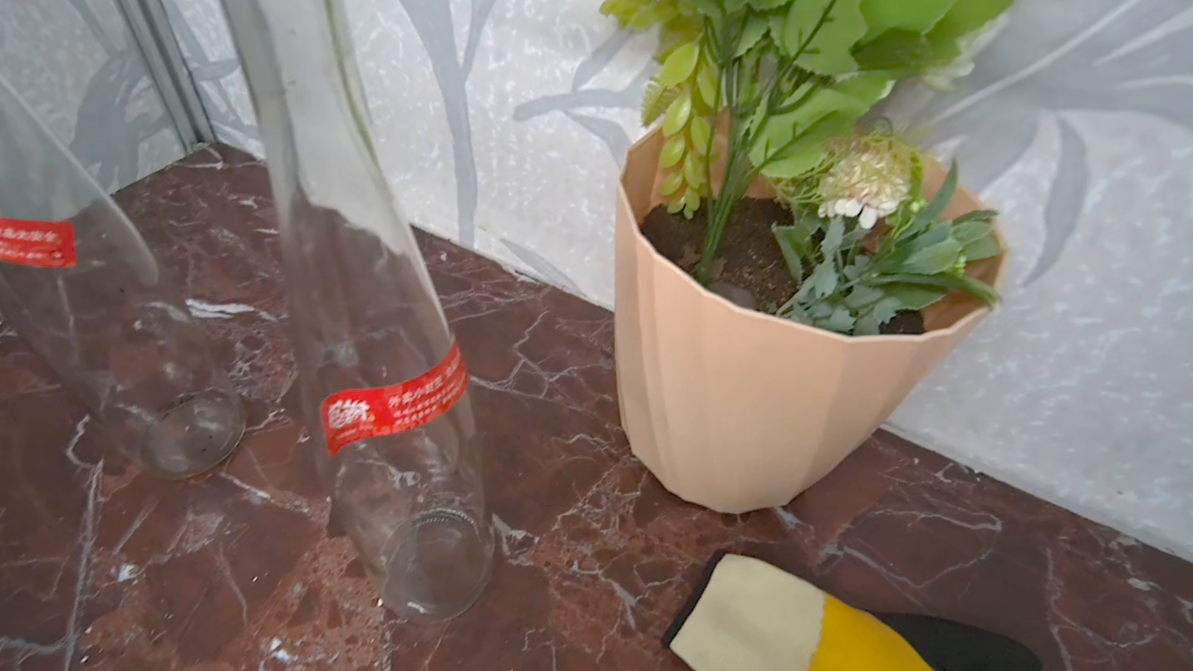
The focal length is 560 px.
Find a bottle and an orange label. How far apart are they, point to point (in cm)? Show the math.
Bottle: at (63, 262), depth ≈ 26.7 cm
Orange label: at (362, 413), depth ≈ 19.9 cm
Offset across the image ≈ 17.9 cm
Depth offset = 26.7 - 19.9 = 6.8 cm
Straight-line distance = sqrt(offset across the image^2 + depth offset^2) = sqrt(17.9^2 + 6.8^2) = 19.1 cm
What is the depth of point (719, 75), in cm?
27.4
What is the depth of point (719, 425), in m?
0.301
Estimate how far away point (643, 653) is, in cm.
32.7
